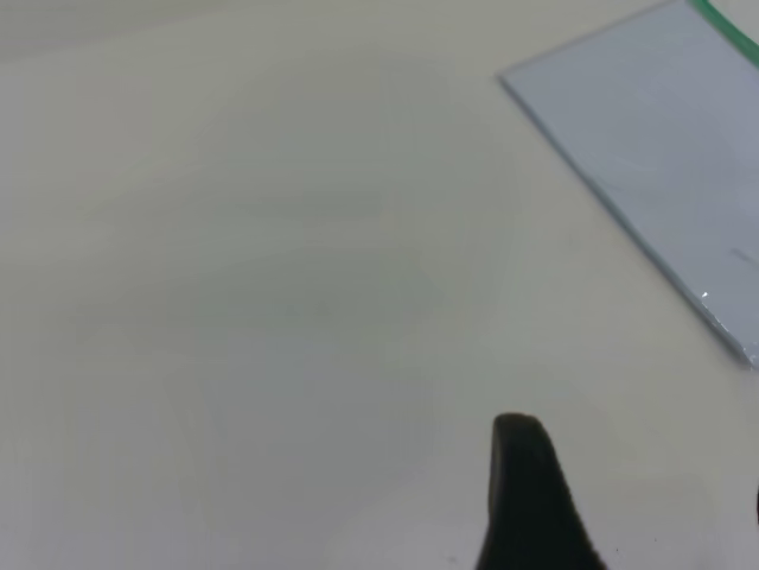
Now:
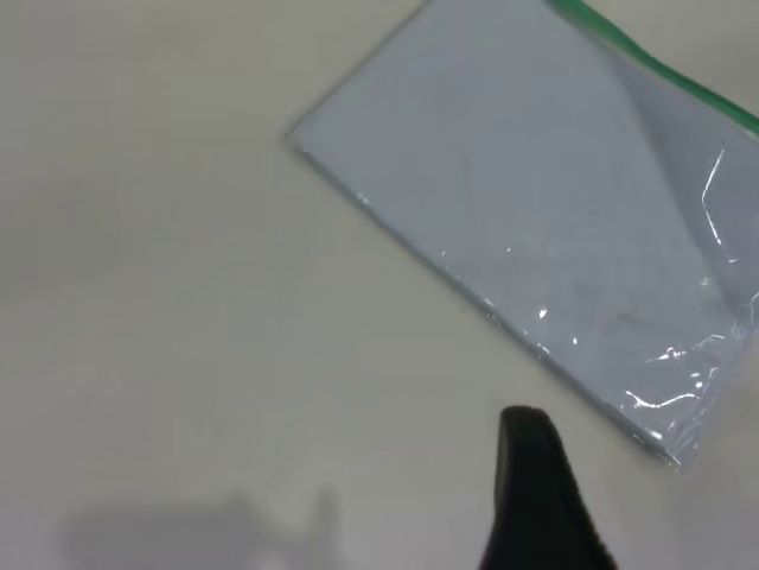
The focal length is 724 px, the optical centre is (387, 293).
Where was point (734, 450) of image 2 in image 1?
out of view
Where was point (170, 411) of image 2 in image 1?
[376, 199]
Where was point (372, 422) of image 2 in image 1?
[512, 252]
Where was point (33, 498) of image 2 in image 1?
[279, 217]
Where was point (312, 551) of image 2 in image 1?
[443, 314]
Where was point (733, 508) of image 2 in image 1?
out of view
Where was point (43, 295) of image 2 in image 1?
[322, 110]
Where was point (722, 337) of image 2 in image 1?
out of view
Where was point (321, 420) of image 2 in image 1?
[475, 239]
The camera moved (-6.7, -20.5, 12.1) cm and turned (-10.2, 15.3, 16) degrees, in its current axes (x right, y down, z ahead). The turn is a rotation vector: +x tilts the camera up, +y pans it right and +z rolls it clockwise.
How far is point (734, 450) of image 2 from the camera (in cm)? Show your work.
In image 1: out of view, so can't triangulate
Estimated depth ~ 45.4 cm
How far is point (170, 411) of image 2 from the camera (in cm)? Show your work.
In image 1: (376, 199)
Lens distortion: small
Corrected for the turn = (376, 199) rotated by (10.2, -15.3, -16) degrees = (127, 93)
Disparity in y = 93 - 411 = -318 px
Pixels from centre = 93 - 293 = -200 px
Depth = (focal length * move down - pixels from centre * move ahead) / disparity = (724 * (-20.5) - (-200) * 12.1) / (-318) = (-14842 - (-2420)) / (-318) = -12422 / (-318) = 39.1 cm
